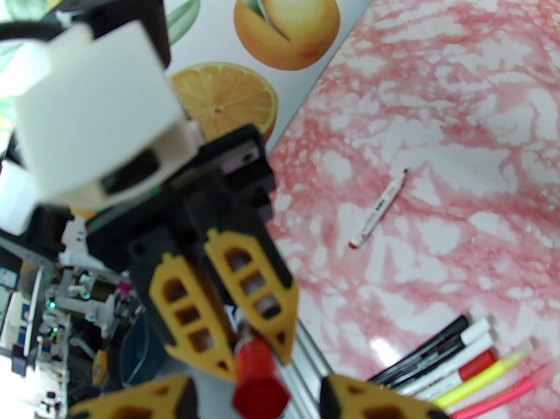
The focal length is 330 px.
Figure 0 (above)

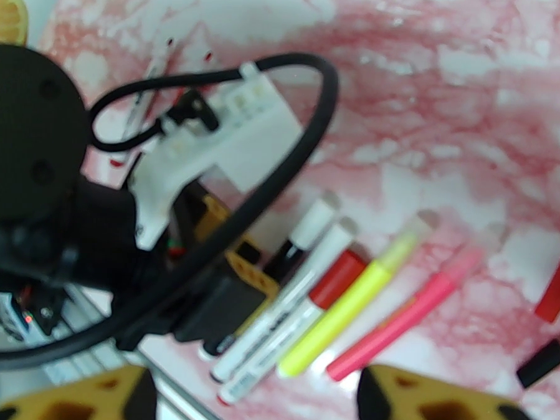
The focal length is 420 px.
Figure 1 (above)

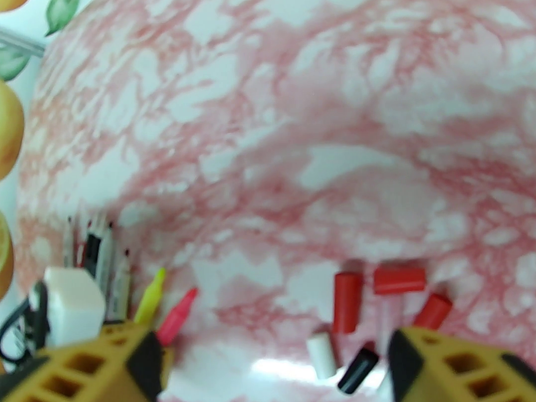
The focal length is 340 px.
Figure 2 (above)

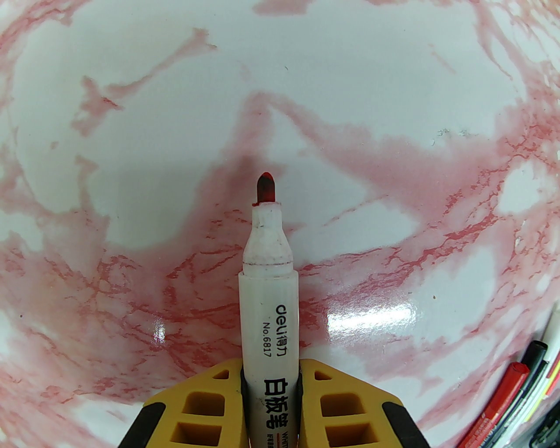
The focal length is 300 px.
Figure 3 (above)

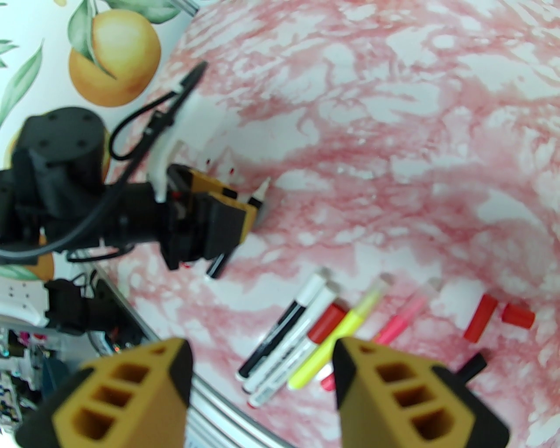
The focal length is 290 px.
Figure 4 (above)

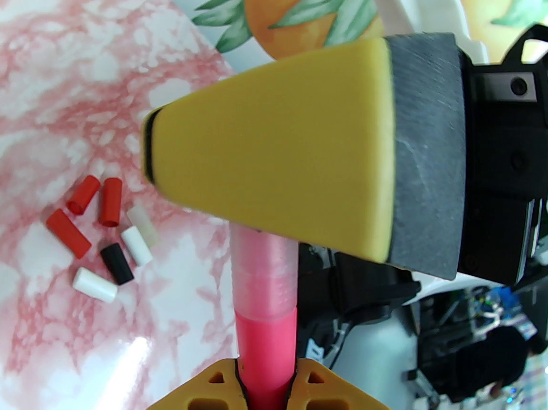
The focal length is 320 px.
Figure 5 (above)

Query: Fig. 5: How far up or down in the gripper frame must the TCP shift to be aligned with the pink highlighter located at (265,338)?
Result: Approximately 1.1 in up.
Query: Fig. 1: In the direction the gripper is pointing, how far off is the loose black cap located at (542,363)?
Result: Estimated 1.8 in.
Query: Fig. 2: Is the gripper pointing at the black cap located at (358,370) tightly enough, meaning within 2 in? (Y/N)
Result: N
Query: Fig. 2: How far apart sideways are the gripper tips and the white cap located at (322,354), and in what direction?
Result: Just about 1.1 in right.
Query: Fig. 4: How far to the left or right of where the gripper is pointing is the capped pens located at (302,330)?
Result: For the capped pens located at (302,330): 1.3 in right.
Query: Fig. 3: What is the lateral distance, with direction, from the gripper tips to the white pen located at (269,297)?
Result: Just about 0.2 in right.
